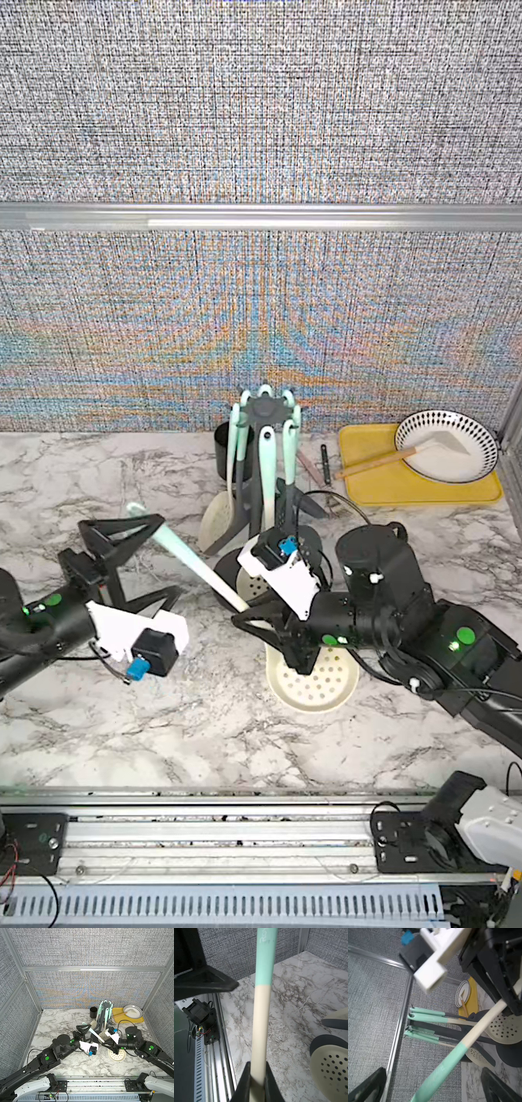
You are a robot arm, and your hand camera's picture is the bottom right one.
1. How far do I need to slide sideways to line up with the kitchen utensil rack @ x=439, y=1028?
1.1 inches to the right
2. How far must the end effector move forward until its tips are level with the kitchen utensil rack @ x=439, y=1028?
7.8 inches
